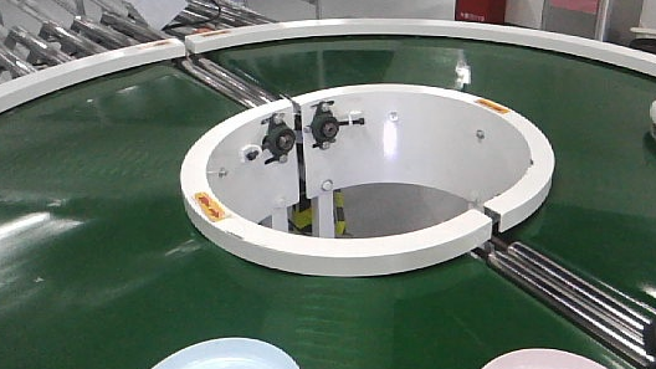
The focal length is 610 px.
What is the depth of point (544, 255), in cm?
87.6
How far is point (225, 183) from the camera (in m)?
1.117
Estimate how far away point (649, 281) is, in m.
0.816
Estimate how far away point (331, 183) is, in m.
1.367
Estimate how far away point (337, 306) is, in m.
0.764
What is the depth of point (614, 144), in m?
1.179
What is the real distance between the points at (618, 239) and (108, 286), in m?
0.716
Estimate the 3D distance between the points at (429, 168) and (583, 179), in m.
0.399
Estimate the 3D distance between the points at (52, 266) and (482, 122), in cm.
79.5
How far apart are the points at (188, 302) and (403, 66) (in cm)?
92.5
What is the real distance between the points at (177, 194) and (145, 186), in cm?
8.4
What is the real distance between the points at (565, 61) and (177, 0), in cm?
128.9
